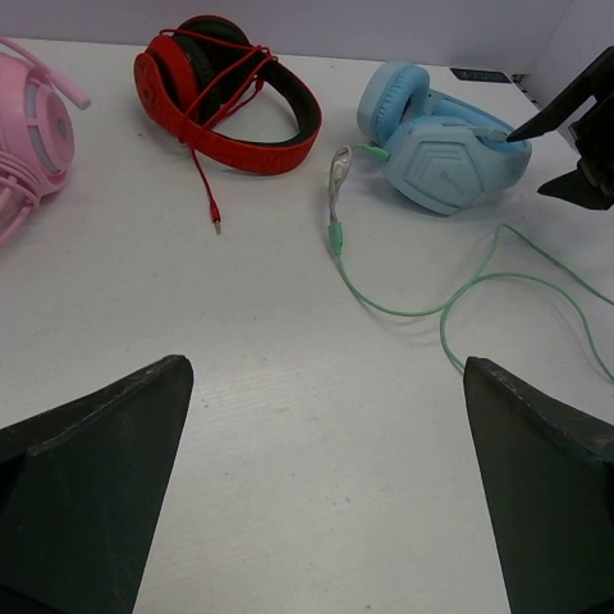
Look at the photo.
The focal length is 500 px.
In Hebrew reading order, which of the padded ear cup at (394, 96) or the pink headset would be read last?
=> the pink headset
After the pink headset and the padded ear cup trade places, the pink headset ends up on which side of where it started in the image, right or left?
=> right
